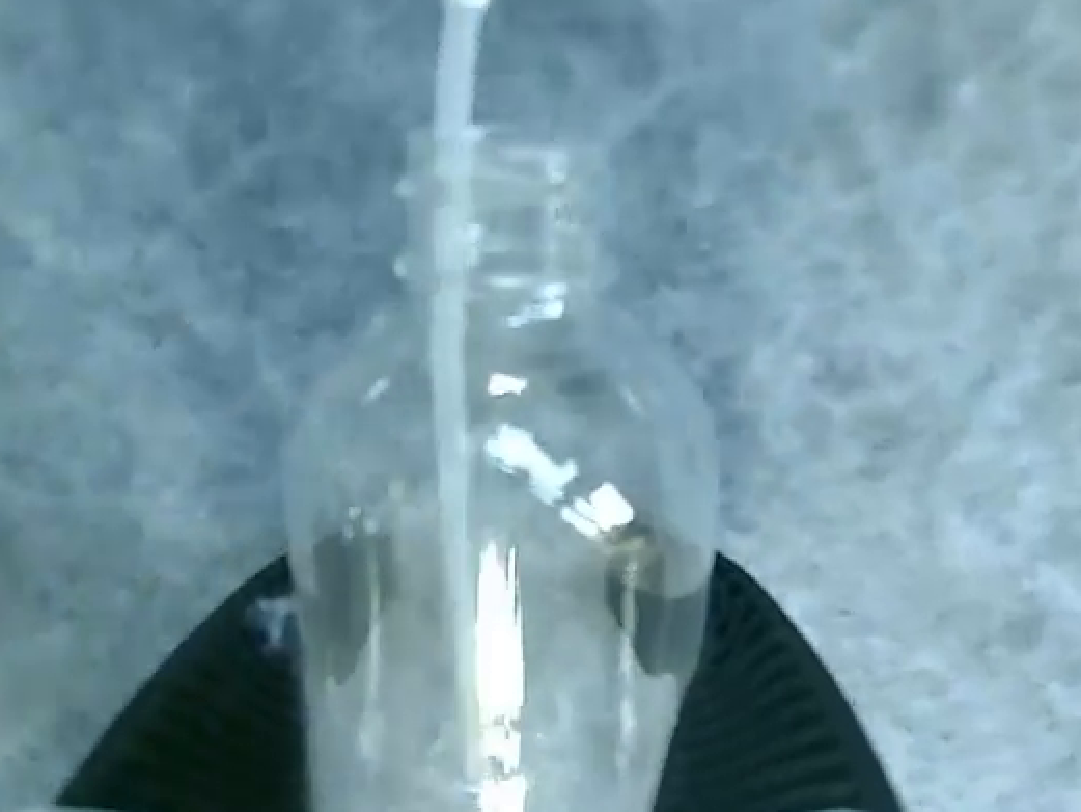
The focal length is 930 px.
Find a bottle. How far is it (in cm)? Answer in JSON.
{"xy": [588, 561], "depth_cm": 10.1}
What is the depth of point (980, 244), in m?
0.097
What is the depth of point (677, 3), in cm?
8.9
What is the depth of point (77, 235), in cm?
10.2
